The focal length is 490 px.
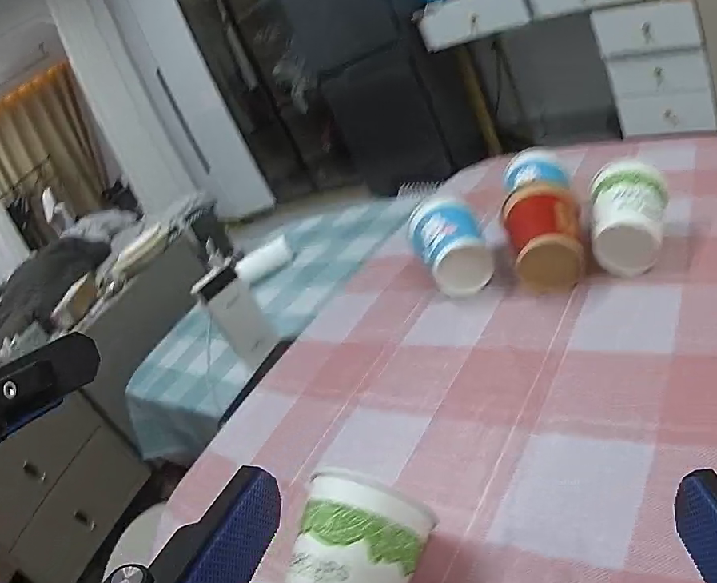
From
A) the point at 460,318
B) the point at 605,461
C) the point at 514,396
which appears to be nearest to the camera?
the point at 605,461

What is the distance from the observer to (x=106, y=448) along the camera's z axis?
3.536 ft

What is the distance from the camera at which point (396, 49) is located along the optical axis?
191.4cm

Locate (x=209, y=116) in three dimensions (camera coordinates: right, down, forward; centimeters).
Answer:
(-102.6, -114.3, 299.0)

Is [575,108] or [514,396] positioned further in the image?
[575,108]

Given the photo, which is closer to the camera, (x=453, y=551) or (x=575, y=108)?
(x=453, y=551)

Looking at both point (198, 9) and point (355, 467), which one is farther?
point (198, 9)

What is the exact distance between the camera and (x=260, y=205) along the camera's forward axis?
3.265 meters

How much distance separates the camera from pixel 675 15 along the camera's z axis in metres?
1.200

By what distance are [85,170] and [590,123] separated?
4447mm

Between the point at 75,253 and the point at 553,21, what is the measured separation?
7.668 feet

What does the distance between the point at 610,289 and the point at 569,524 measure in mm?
210

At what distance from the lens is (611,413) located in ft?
0.859

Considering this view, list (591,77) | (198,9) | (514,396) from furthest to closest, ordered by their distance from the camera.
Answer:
(198,9)
(591,77)
(514,396)

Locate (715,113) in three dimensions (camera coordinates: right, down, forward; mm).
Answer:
(1211, -680, 1318)

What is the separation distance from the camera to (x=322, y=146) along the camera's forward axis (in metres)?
2.719

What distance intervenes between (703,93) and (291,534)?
1.805 meters

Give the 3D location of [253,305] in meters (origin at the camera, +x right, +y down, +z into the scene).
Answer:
(-0.160, 0.020, 0.734)

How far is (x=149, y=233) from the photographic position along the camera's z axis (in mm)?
1214

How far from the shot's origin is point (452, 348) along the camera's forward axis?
39.3cm

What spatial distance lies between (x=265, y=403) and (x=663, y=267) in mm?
381

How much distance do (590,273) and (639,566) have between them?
266 millimetres

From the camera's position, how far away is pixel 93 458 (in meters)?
1.045
